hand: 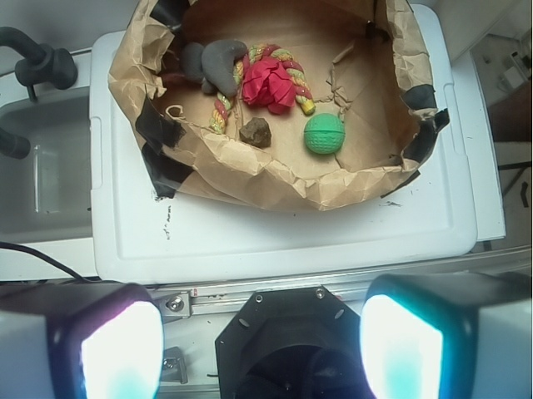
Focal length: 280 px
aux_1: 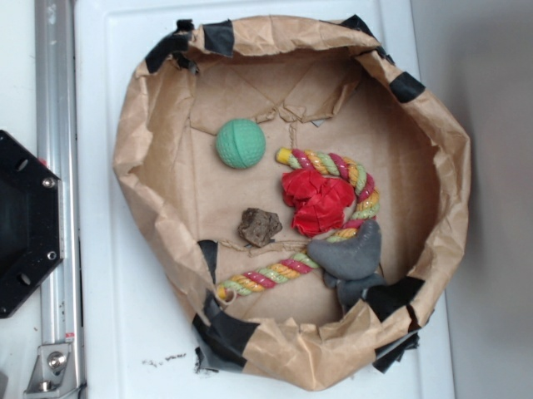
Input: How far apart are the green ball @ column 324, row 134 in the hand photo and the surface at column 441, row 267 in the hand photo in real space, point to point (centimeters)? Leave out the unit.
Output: 18.5
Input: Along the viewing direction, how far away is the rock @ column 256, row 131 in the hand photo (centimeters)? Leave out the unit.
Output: 26.5
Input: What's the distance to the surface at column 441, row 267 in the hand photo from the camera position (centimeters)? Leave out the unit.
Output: 27.4
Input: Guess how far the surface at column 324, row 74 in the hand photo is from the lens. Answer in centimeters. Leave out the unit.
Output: 29.0
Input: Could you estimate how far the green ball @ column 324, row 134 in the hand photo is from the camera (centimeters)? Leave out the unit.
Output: 25.7
